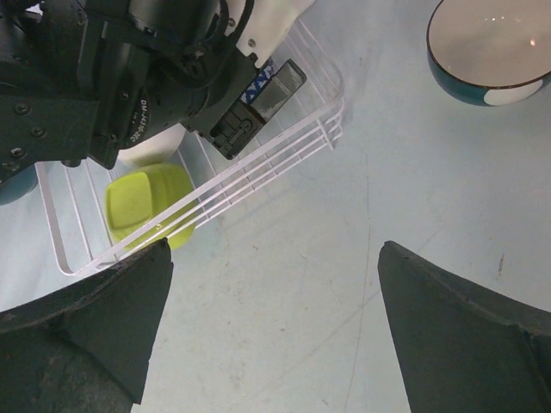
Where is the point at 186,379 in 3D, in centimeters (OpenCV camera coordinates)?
(-9.6, 18.7, 39.8)

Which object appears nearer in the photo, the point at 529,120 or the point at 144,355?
the point at 144,355

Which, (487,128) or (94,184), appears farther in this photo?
(94,184)

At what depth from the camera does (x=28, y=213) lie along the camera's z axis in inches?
21.46

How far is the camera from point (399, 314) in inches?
4.89

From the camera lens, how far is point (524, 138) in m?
0.330

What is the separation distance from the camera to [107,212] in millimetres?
396

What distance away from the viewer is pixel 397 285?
12.5cm

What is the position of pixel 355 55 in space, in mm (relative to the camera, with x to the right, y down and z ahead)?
(88, -168, 410)

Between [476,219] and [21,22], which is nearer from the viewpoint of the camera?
[21,22]

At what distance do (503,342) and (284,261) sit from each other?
1.059 ft

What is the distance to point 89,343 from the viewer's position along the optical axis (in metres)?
0.084

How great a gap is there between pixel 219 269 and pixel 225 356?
91 millimetres

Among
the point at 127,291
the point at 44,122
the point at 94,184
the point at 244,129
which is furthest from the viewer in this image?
the point at 94,184

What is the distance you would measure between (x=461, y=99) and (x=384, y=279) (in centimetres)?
25.4

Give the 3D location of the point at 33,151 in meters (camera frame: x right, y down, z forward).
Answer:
(-0.113, -0.026, 0.173)

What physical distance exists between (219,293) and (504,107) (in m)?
0.339

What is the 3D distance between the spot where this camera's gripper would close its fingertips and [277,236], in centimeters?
24.7

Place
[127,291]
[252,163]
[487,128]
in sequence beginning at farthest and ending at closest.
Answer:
[252,163] → [487,128] → [127,291]

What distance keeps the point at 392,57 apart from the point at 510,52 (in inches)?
4.31

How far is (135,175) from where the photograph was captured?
389 mm

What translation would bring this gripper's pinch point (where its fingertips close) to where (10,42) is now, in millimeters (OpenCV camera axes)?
(-111, -86, 6)

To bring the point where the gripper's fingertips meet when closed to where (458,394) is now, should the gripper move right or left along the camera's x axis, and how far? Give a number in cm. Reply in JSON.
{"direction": "right", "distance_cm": 4.3}

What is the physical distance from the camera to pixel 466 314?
0.080 metres

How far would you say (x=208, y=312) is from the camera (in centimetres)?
40.6

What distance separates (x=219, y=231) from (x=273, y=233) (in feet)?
0.219

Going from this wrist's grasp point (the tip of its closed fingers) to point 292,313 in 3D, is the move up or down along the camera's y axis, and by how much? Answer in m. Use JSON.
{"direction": "down", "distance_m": 0.091}
